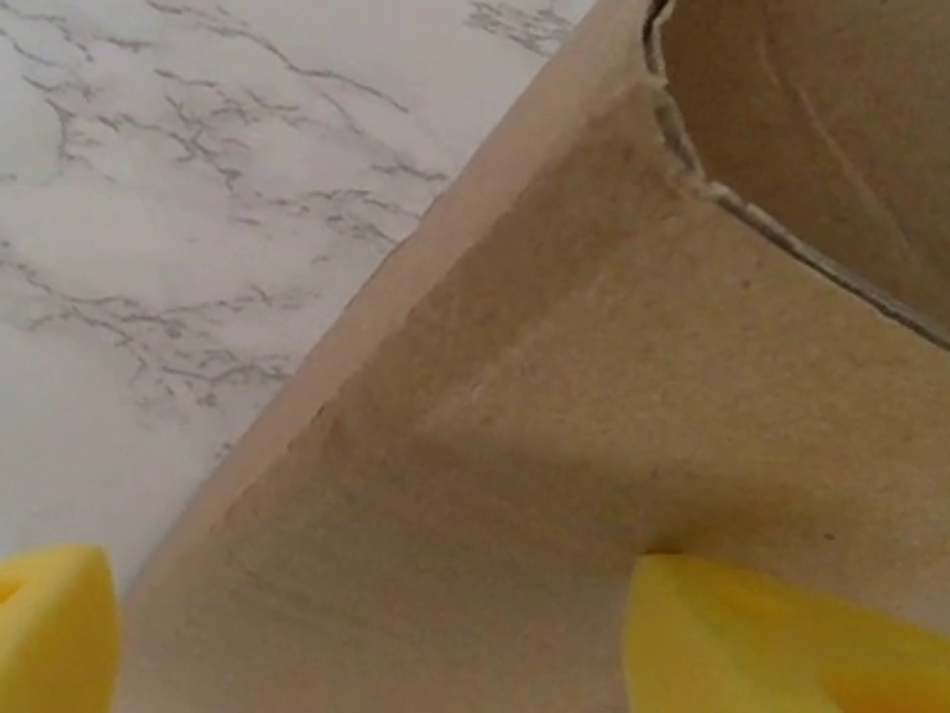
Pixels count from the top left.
Question: Turn this picture through a half turn: is the cardboard at pixel 740,293 then on the left or right of it?
Answer: left

Question: If this photo were flipped vertically, would the marble at pixel 35,50 appear on the left or right side of the gripper?
Answer: left

Question: To tow the marble at pixel 35,50 toward the nearer side edge of the picture, do you pull it right?
Answer: no

